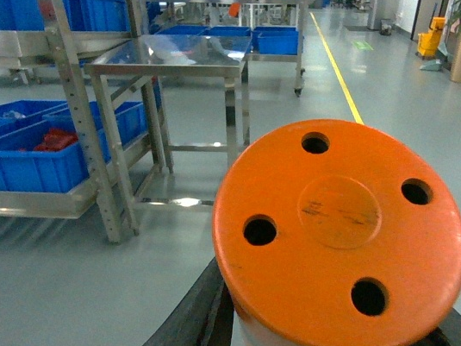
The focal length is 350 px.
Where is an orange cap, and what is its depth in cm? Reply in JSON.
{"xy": [339, 239], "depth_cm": 6.4}
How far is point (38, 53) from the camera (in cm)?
105.2
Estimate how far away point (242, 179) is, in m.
0.066
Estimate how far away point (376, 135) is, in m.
0.070
